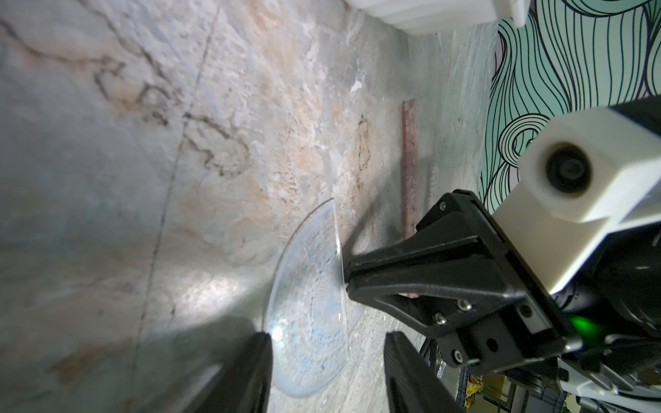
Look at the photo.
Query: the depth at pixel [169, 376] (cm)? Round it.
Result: 7 cm
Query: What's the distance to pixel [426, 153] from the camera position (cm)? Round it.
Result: 23 cm
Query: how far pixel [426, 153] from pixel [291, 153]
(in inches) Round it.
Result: 7 in
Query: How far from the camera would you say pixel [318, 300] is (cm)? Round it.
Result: 13 cm
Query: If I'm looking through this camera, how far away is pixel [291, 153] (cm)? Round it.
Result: 10 cm
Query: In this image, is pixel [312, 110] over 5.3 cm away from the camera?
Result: yes
